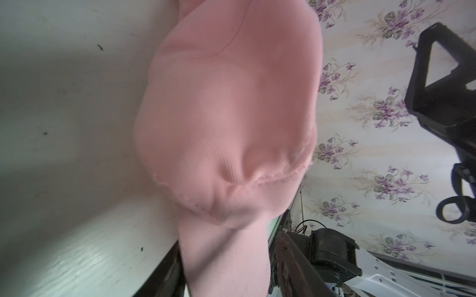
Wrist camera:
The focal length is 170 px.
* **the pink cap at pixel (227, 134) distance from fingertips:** 0.062 meters.
